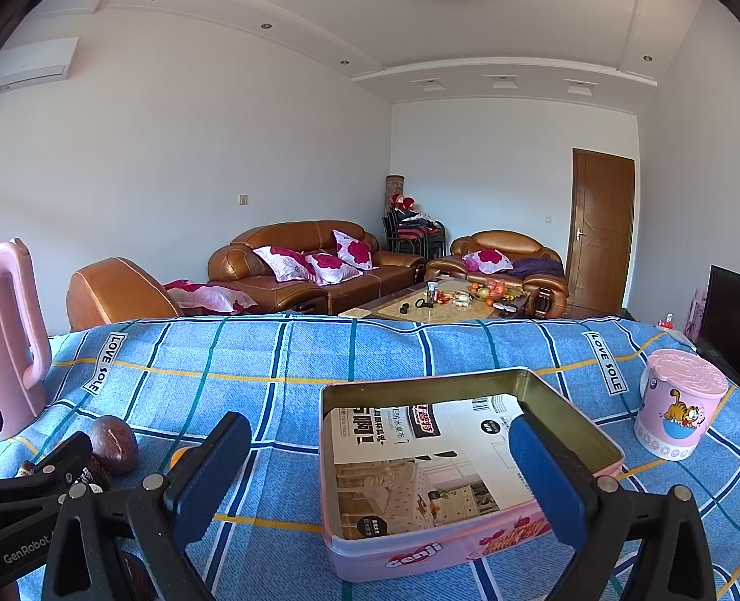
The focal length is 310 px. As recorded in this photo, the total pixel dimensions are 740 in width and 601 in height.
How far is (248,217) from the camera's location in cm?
258.5

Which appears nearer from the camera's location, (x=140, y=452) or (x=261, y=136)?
(x=140, y=452)

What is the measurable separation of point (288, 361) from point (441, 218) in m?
4.202

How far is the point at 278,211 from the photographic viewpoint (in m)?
2.865

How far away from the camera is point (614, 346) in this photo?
1.049ft

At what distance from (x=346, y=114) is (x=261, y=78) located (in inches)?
52.97

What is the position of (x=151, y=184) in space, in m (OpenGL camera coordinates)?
(-1.567, 0.863, -1.743)

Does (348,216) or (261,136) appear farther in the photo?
(348,216)

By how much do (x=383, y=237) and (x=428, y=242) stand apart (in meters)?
0.711

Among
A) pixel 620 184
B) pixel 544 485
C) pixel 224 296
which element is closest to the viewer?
pixel 544 485

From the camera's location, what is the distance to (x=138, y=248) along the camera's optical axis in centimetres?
175.3

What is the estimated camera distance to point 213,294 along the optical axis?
4.298ft

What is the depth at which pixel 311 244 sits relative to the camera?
2855 millimetres

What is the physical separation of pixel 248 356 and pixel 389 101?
4873mm

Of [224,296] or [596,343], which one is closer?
[596,343]

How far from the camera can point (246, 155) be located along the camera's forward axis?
240.8 centimetres

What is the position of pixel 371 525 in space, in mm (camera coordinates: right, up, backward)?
(0, -140, -160)

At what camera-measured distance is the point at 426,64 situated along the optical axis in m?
2.863

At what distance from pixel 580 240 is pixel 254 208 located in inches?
149.09

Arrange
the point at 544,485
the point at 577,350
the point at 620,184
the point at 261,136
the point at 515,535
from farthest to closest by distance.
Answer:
the point at 620,184, the point at 261,136, the point at 577,350, the point at 515,535, the point at 544,485

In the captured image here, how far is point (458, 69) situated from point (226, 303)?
137.84 inches

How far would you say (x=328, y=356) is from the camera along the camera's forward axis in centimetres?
31.4

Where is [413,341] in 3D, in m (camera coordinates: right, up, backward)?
(0.047, -0.044, -0.335)
